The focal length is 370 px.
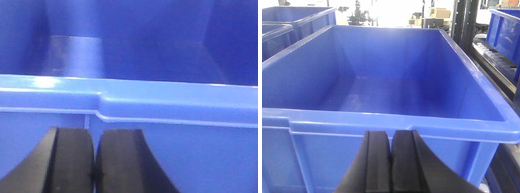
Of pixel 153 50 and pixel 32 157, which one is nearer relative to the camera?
pixel 32 157

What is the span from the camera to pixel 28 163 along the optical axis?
94mm

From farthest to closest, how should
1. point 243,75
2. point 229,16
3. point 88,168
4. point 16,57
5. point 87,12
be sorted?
point 87,12, point 229,16, point 243,75, point 16,57, point 88,168

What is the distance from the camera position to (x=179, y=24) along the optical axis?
677 millimetres

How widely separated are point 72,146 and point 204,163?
0.161 meters

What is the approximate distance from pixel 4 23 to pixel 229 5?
1.208ft

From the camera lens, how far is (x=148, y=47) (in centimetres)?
66.0

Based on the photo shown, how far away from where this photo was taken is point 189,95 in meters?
0.224

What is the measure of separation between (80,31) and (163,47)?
154 mm

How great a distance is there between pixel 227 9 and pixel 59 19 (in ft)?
0.931

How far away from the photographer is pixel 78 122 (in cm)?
22.8

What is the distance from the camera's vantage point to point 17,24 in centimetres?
44.0

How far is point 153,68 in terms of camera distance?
0.595m

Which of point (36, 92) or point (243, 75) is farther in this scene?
point (243, 75)

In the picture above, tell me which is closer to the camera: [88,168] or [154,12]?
[88,168]

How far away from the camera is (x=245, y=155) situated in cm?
25.3

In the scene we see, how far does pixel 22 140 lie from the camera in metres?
0.234

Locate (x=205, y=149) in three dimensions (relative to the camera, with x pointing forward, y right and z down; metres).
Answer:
(0.248, 0.048, 0.034)

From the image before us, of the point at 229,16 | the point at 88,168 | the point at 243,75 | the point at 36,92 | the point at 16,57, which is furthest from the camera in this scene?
the point at 229,16

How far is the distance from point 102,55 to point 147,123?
39.8 cm

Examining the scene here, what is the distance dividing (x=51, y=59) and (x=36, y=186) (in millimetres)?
518

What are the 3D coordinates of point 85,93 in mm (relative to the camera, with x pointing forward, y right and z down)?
(214, -25, -2)

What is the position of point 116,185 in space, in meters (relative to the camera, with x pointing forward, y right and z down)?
(0.088, -0.003, 0.021)
